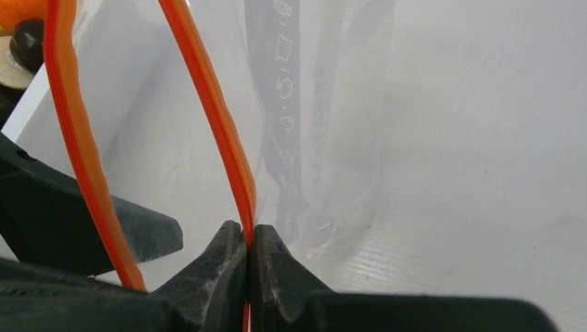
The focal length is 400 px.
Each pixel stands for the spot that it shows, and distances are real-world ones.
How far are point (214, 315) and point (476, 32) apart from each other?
45.0 cm

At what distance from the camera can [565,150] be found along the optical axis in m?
0.379

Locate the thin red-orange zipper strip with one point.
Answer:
[206,103]

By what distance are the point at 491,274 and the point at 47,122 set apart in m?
0.409

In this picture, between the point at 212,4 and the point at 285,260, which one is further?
the point at 212,4

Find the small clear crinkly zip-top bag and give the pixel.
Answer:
[330, 75]

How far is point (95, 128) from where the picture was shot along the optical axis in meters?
0.414

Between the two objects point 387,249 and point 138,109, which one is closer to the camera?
point 387,249

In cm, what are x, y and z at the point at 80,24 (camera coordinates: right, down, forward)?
(-18.5, -12.3, 33.5)

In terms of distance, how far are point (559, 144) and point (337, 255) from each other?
0.222m

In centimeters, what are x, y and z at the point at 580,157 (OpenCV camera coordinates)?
(25.1, -0.7, 37.4)

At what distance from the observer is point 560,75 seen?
1.329ft

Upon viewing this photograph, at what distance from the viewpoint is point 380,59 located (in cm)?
44.3

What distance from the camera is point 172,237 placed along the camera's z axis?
18.7cm

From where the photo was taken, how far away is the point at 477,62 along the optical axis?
0.424 metres

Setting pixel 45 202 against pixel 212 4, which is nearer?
pixel 45 202

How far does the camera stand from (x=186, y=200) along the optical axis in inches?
16.56

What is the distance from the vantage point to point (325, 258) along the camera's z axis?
37.6cm

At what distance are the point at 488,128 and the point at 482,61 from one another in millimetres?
74
